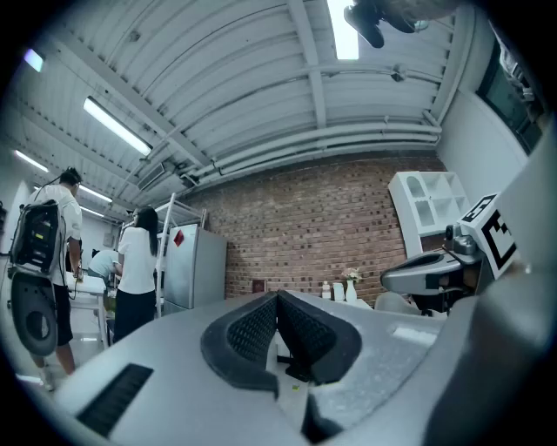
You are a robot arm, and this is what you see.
distant one of the surface at (253,204), the surface at (169,248): The surface at (253,204).
distance from camera to the surface at (389,151): 4.7 feet.
direct distance the surface at (338,157)–the surface at (389,151): 2.6 feet.
